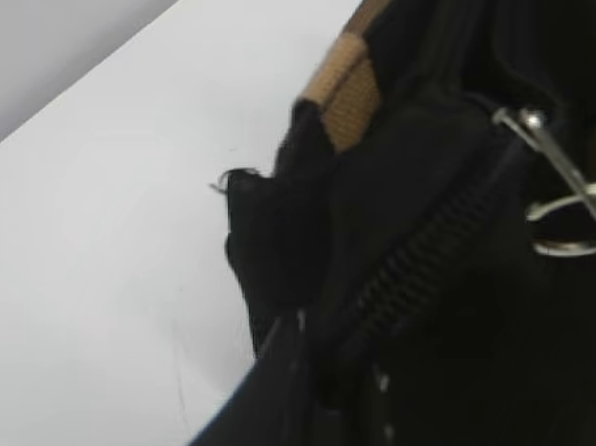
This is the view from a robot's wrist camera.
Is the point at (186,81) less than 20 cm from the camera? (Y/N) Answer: N
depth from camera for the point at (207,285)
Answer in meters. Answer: 0.318 m
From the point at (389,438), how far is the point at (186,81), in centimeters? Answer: 34.6 cm
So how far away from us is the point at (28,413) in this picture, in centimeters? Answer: 29.4 cm
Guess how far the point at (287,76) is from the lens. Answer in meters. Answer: 0.383 m
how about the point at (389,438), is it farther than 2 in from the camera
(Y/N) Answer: Y
